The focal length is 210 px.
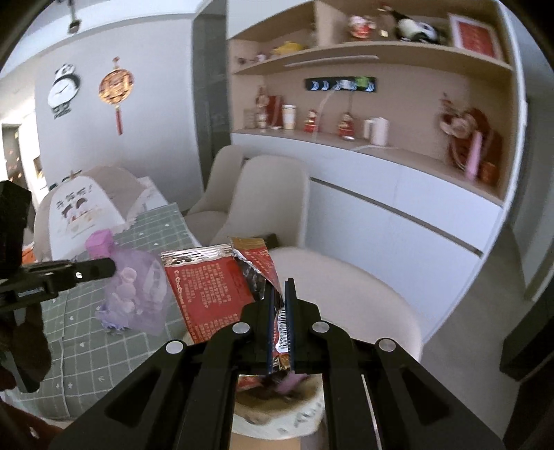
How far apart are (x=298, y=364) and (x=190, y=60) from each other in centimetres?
257.3

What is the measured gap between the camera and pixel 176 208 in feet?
2.541

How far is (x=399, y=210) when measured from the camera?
72.7cm

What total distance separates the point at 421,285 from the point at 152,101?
8.408 feet

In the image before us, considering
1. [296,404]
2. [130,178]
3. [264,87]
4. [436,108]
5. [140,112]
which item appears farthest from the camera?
[140,112]

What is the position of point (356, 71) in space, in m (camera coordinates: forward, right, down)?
(0.841, 0.417, -0.855)

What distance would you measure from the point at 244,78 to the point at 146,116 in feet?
3.697

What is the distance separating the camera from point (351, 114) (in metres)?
0.989

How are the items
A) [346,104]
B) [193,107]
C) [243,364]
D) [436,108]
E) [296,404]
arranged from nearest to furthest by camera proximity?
1. [243,364]
2. [296,404]
3. [436,108]
4. [346,104]
5. [193,107]

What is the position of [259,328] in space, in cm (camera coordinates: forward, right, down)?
(7.8, -0.7, 3.8)

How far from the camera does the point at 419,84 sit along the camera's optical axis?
2.079 feet

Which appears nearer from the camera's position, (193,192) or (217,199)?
(217,199)

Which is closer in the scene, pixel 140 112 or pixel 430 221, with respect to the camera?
pixel 430 221

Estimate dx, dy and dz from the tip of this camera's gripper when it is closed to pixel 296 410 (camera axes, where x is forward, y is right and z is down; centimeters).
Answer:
(6.7, 2.3, 18.4)

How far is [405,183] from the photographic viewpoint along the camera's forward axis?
66.5 centimetres

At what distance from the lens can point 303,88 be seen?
45.13 inches

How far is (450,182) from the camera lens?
20.65 inches

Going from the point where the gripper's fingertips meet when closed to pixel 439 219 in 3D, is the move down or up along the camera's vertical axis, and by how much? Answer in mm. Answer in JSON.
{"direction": "up", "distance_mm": 83}

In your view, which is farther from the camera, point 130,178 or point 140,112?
point 140,112

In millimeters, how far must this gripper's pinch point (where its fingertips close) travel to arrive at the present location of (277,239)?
960

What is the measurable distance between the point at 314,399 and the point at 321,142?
955 millimetres

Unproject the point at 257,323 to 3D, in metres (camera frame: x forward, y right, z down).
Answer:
(0.081, -0.008, 0.037)

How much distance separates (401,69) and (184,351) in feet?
3.884

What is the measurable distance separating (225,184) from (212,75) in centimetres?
105.6

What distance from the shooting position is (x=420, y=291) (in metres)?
0.744

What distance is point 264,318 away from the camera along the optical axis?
83mm

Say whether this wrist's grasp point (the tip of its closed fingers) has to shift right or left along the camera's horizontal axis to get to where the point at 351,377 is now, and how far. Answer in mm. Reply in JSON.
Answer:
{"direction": "right", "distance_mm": 21}
